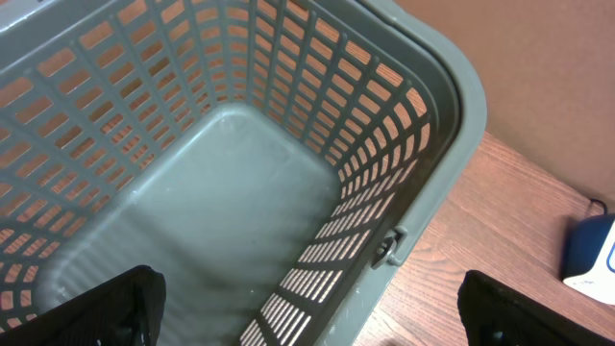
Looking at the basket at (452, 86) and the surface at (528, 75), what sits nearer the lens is the basket at (452, 86).
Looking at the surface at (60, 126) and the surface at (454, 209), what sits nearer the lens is the surface at (60, 126).
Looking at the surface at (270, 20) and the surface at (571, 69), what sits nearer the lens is the surface at (270, 20).
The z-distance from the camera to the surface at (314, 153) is 46 cm.
